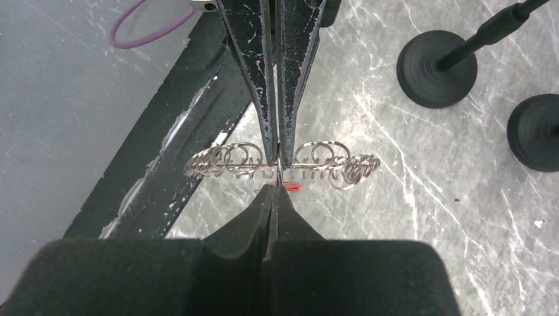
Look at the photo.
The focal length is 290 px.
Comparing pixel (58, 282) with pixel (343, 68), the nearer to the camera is pixel (58, 282).
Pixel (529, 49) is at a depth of 41.1 centimetres.
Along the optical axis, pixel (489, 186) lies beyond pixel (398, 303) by 37.2 centimetres.
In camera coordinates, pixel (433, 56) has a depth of 39.2 centimetres.
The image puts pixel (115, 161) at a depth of 39.7 centimetres.
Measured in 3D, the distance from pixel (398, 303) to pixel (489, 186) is 46.6 centimetres.
